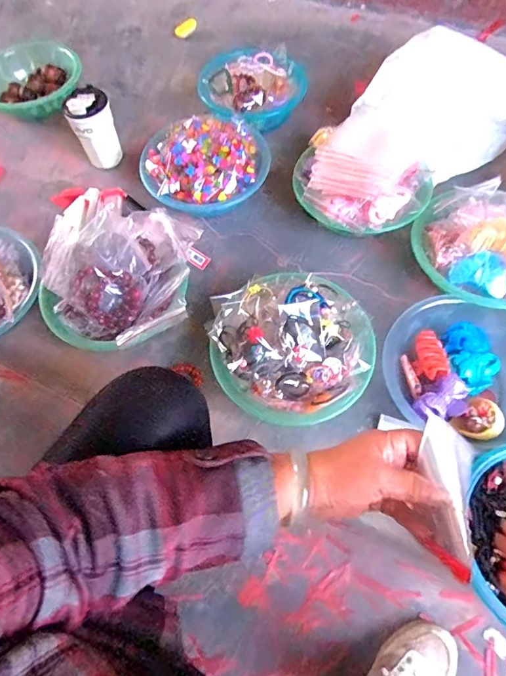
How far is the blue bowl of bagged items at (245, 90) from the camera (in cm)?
91.8
